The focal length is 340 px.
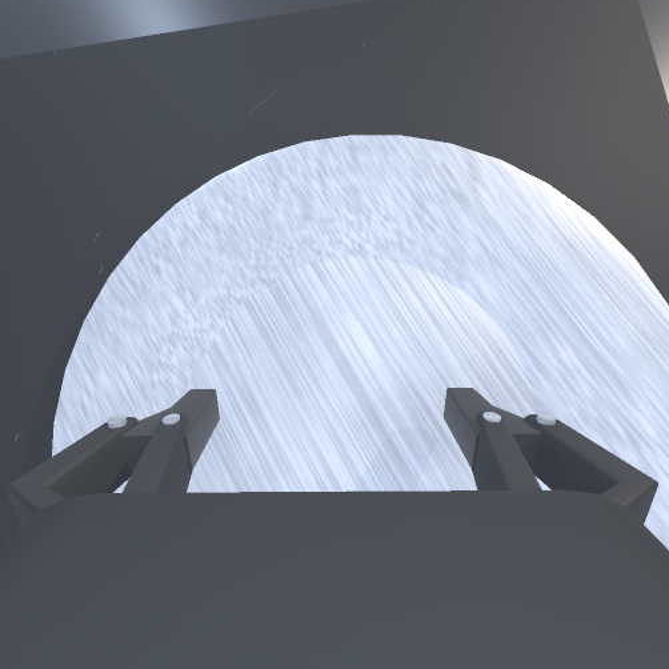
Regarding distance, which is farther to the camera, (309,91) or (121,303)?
(309,91)

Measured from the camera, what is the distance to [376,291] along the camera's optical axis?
140 millimetres

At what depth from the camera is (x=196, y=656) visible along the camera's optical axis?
0.037m

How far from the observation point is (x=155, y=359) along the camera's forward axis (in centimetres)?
13.7

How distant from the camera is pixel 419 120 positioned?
15.5 centimetres

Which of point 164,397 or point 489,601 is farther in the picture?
point 164,397

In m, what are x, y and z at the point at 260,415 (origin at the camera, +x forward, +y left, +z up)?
(0.136, 0.029, -0.032)

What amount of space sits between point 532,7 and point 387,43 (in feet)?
0.228

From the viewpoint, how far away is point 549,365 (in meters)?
0.128

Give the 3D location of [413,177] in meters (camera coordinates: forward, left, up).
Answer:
(0.137, -0.032, 0.063)

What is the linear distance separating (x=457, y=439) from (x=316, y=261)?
3.37 inches

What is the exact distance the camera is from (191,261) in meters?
0.140

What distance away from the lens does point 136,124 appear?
0.167m

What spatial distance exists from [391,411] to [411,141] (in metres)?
0.107

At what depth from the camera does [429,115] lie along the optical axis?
15.5 centimetres

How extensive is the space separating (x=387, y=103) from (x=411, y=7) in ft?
0.180

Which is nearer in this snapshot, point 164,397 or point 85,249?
point 164,397
